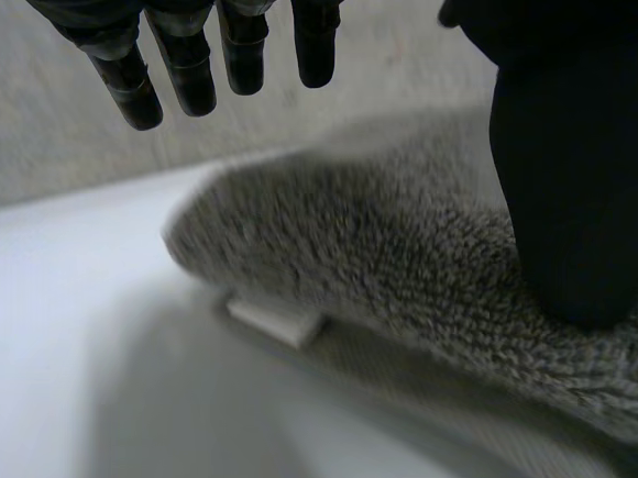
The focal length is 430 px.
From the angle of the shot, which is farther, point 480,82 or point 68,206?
point 480,82

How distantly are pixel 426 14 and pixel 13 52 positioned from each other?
2.066 ft

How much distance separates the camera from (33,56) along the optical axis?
20.46 inches

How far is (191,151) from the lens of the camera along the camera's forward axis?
0.633 metres

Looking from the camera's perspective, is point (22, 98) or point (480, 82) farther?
point (480, 82)

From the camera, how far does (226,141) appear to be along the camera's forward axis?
65.4cm

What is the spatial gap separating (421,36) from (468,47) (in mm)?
121

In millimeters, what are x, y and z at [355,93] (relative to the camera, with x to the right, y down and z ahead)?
(63, -248, 740)

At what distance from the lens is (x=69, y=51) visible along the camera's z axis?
535mm

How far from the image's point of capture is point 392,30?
74.4cm

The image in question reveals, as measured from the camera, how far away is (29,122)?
533 mm

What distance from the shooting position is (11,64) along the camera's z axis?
0.512 m

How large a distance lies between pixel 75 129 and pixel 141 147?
0.080 meters

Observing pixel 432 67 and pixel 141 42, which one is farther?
pixel 432 67

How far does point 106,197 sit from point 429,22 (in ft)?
2.035

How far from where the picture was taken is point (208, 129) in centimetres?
63.7

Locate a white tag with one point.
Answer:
[274,318]

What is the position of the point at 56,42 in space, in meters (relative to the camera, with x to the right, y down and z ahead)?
(-0.313, -0.235, 0.527)
